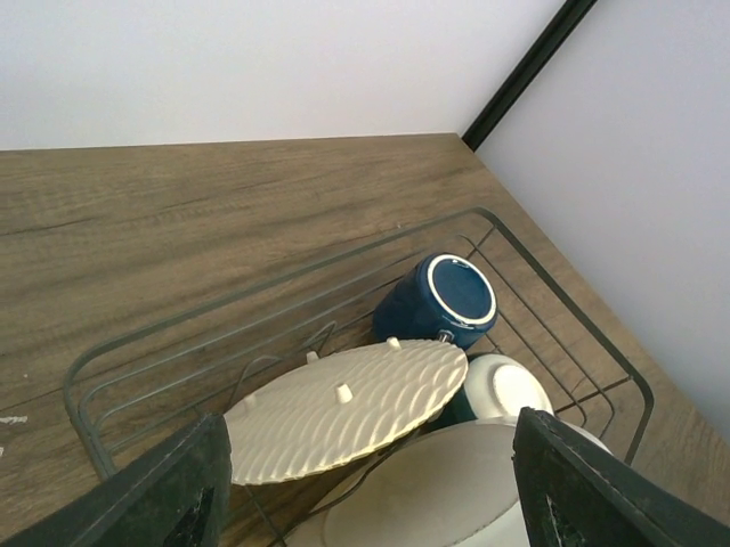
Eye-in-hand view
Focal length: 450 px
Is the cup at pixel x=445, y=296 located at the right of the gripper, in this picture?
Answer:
yes
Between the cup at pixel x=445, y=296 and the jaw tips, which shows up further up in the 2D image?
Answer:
the cup at pixel x=445, y=296
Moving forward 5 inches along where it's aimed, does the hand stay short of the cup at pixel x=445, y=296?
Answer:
yes
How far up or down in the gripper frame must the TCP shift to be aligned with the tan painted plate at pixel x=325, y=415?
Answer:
3.6 inches down
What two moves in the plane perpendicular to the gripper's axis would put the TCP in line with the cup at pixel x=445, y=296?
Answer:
2.4 inches right and 3.9 inches down
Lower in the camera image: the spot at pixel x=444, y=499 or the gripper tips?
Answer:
the spot at pixel x=444, y=499
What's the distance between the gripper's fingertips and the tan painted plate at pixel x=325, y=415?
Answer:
5.7 inches
